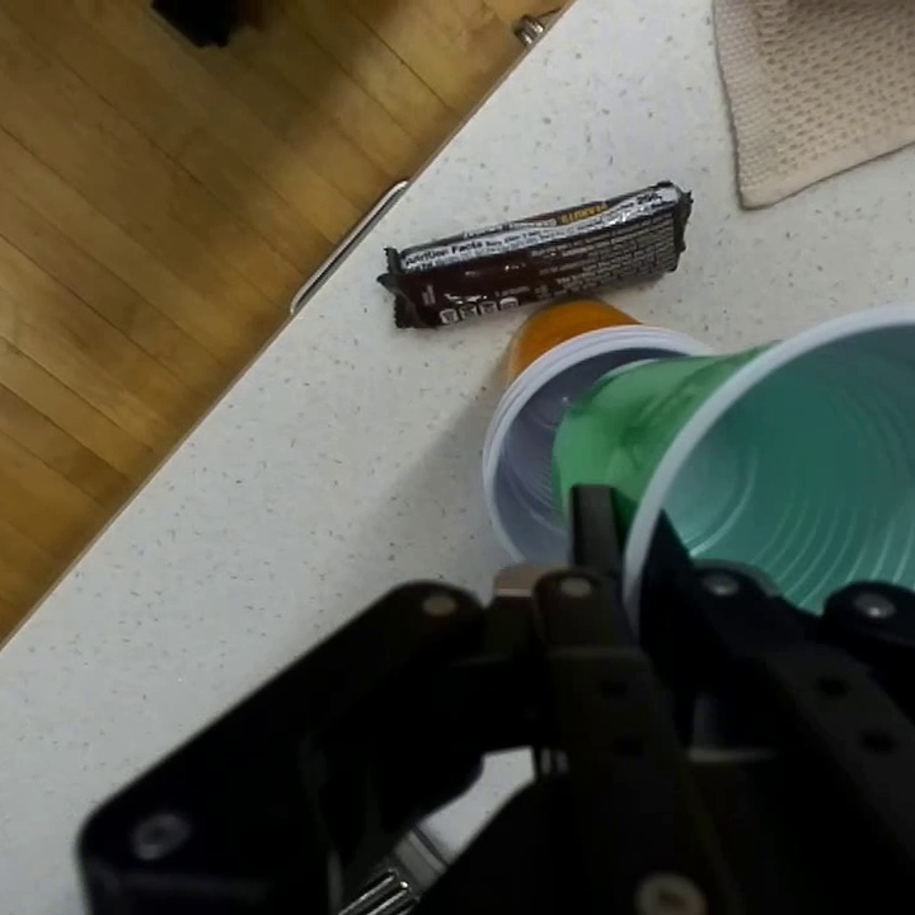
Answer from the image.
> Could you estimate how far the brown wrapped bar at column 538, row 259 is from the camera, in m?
Somewhere near 0.373 m.
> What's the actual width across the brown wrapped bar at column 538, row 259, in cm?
About 3.4 cm.
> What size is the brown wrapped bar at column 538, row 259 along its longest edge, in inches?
It comes to about 4.8 in.
